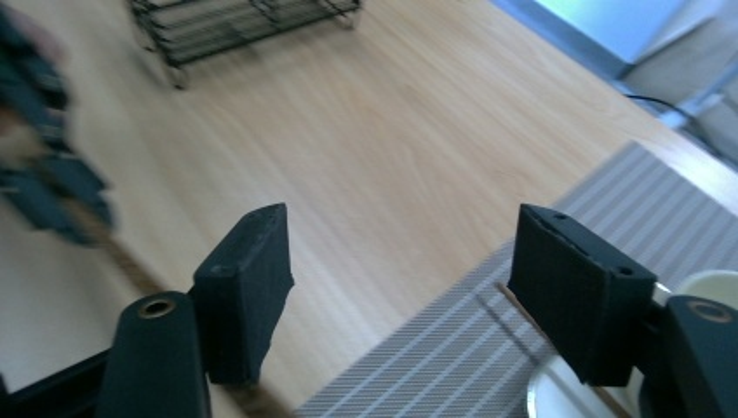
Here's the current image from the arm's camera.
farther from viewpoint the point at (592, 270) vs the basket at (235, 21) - The basket at (235, 21).
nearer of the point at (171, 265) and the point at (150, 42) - The point at (171, 265).
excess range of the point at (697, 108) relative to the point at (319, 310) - 46 inches.
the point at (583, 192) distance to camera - 13 inches.
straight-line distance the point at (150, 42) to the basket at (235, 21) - 3 inches.
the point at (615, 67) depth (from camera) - 59 inches.
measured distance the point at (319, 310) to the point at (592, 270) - 8 inches.
